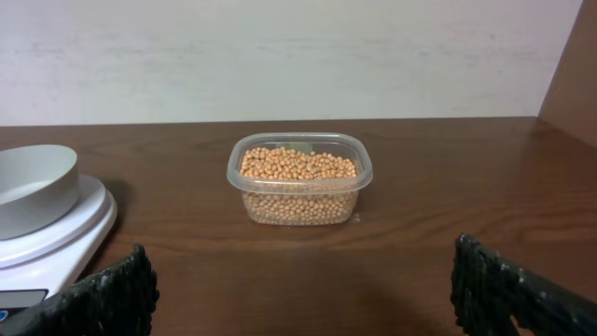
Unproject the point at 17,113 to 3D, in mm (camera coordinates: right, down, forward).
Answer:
(-539, -102, 581)

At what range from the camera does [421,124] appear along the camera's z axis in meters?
0.613

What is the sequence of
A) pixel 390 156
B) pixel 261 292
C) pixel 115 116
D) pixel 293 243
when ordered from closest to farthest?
1. pixel 261 292
2. pixel 293 243
3. pixel 390 156
4. pixel 115 116

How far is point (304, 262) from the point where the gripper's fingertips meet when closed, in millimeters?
225

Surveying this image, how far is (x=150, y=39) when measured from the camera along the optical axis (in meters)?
0.533

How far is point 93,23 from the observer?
51.4 centimetres

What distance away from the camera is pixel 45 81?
1.824 feet

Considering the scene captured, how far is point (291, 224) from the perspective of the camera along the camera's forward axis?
1.154 feet

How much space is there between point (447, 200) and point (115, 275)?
406mm

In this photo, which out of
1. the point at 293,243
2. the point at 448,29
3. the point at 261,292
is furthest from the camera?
the point at 448,29

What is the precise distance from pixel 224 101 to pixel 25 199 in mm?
383

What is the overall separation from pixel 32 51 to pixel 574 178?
910 millimetres

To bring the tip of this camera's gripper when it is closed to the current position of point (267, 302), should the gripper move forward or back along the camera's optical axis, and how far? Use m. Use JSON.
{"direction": "forward", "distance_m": 0.177}

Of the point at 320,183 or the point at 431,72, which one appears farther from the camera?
the point at 431,72

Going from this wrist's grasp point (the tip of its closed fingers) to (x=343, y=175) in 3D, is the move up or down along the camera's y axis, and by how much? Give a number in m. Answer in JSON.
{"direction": "up", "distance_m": 0.023}

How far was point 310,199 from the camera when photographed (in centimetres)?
32.4

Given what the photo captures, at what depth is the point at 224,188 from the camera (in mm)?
422

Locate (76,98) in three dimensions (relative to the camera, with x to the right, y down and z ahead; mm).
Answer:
(-420, -130, 574)

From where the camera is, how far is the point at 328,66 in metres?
0.581

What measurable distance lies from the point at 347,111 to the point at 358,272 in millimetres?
397

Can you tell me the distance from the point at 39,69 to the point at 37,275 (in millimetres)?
454

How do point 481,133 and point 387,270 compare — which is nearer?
point 387,270

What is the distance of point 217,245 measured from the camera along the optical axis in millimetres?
330

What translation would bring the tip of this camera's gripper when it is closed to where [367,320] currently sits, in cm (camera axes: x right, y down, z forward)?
(6.1, 9.7, 16.2)

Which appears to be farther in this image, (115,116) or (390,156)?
(115,116)

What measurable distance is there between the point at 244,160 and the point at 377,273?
0.193 m

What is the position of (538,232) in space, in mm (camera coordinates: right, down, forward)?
(282, 77, 347)
